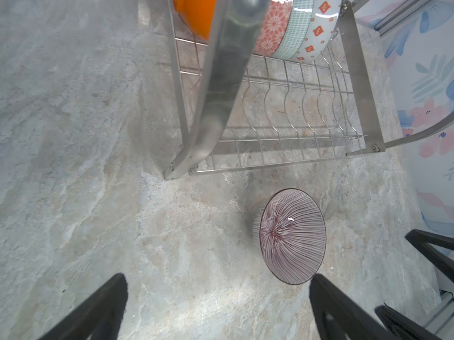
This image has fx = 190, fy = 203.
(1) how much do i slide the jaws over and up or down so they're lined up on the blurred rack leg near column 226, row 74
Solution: Move 4 mm right and 87 mm up to align with the blurred rack leg near column 226, row 74.
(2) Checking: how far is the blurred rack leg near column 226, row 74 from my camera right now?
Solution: 93 mm or so.
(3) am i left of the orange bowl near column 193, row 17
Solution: No
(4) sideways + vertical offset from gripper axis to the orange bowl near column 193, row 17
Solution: In the gripper's own frame, pointing the fingers straight at the orange bowl near column 193, row 17 calls for a shift of 26 mm left and 137 mm up.
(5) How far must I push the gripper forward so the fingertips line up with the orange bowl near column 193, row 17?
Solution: That'd be 198 mm.
